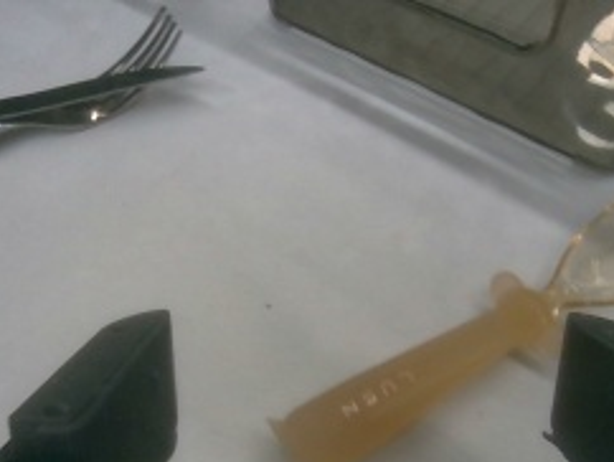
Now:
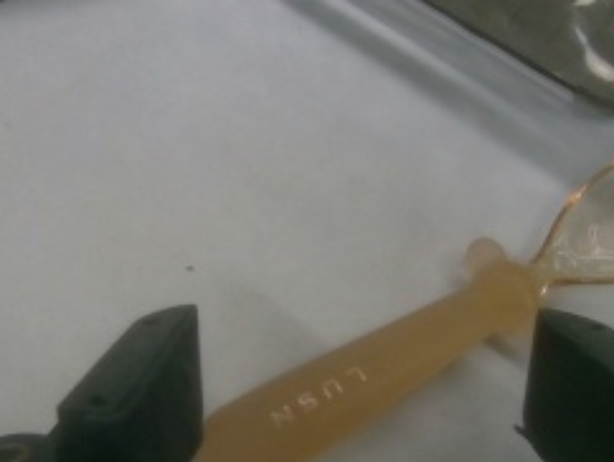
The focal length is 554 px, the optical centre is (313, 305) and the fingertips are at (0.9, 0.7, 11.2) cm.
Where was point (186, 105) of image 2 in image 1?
[261, 183]
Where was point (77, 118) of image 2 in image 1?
[176, 197]
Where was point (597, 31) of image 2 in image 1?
[588, 112]
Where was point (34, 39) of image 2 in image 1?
[144, 141]
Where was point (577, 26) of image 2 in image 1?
[566, 109]
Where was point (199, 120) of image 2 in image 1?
[271, 194]
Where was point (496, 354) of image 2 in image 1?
[519, 364]
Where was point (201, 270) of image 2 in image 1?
[277, 307]
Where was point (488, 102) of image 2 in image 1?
[502, 170]
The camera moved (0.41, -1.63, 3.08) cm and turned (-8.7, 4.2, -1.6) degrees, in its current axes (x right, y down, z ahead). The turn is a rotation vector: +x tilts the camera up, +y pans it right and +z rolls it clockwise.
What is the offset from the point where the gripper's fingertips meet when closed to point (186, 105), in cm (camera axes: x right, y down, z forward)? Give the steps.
Same point in image 1: (261, 183)
Lens distortion: small
Corrected for the turn = (261, 183) rotated by (8.7, -4.2, 1.6) degrees = (221, 87)
Shift in x = 221 - 186 = 35 px
Pixels from centre = 221 - 313 = -92 px
Depth = (focal length * move right - pixels from centre * move ahead) / shift = (554 * 0.41 - (-92) * 3.08) / 35 = (227.14 - (-283.36)) / 35 = 510.5 / 35 = 14.6 cm
Right of the camera = (x - centre x) * depth / focal length = (186 - 313) * 14.6 / 554 = -3.3 cm
Down from the camera = (y - centre y) * depth / focal length = (105 - 305) * 14.6 / 554 = -5.3 cm
From the fingertips = (right, down, depth) - fingertips = (-3.3, -5.3, 14.6) - (0.9, 0.7, 11.2) = (-4.2, -6.0, 3.4) cm
Is that point where the fingertips would close? no
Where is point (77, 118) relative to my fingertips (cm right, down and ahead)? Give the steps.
Same point in image 1: (176, 197)
Lens distortion: small
Corrected for the turn = (176, 197) rotated by (8.7, -4.2, 1.6) degrees = (129, 98)
Shift in x = 129 - 77 = 52 px
Pixels from centre = 129 - 313 = -184 px
Depth = (focal length * move right - pixels from centre * move ahead) / shift = (554 * 0.41 - (-184) * 3.08) / 52 = (227.14 - (-566.72)) / 52 = 793.86 / 52 = 15.3 cm
Right of the camera = (x - centre x) * depth / focal length = (77 - 313) * 15.3 / 554 = -6.5 cm
Down from the camera = (y - centre y) * depth / focal length = (118 - 305) * 15.3 / 554 = -5.2 cm
From the fingertips = (right, down, depth) - fingertips = (-6.5, -5.2, 15.3) - (0.9, 0.7, 11.2) = (-7.4, -5.9, 4.1) cm
Is that point where the fingertips would close? no
